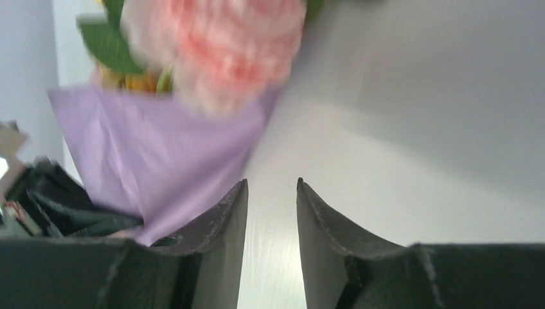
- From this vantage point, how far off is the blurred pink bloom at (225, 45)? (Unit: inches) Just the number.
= 4.7
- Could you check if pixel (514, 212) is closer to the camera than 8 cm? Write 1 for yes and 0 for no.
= 0
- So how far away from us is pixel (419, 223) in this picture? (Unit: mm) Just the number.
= 151
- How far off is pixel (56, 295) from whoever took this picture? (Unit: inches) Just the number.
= 1.1
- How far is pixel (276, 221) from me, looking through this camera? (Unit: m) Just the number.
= 0.223
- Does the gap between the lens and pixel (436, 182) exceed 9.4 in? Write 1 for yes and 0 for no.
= 0
